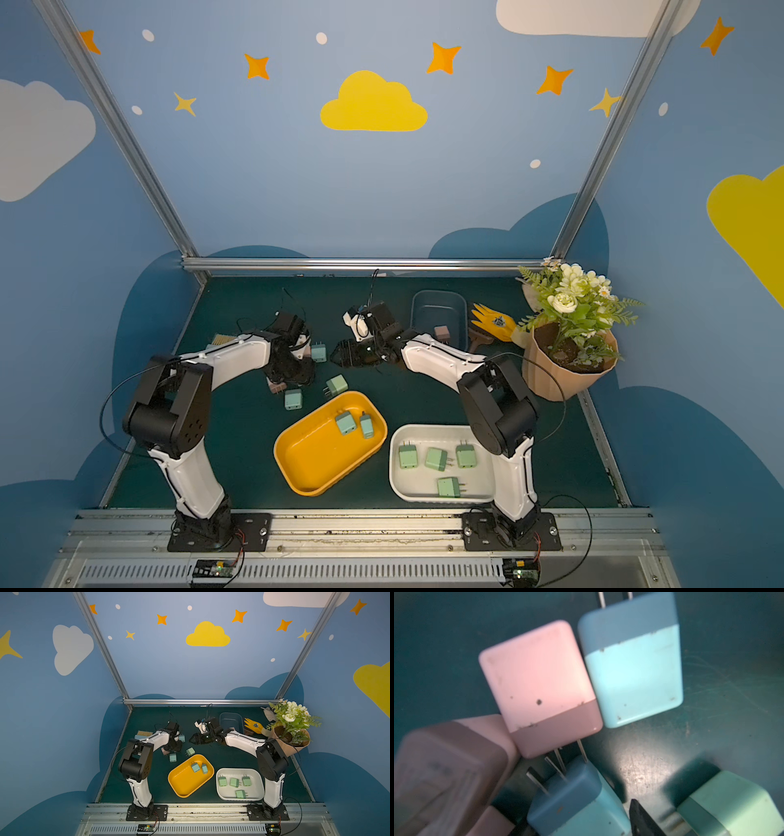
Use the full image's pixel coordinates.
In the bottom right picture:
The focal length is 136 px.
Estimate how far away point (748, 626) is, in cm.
7.9
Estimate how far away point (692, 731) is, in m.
0.090
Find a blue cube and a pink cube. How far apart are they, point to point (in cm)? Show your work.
Blue cube: at (634, 676), depth ~ 6.0 cm
Pink cube: at (539, 682), depth ~ 5.7 cm
Offset in the image plane ~ 4.1 cm
Depth offset = 6.0 - 5.7 = 0.3 cm
Distance = sqrt(offset in the image plane**2 + depth offset**2) = sqrt(4.1**2 + 0.3**2) = 4.1 cm
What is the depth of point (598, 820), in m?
0.071
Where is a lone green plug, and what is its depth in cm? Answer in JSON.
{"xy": [731, 805], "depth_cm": 8.3}
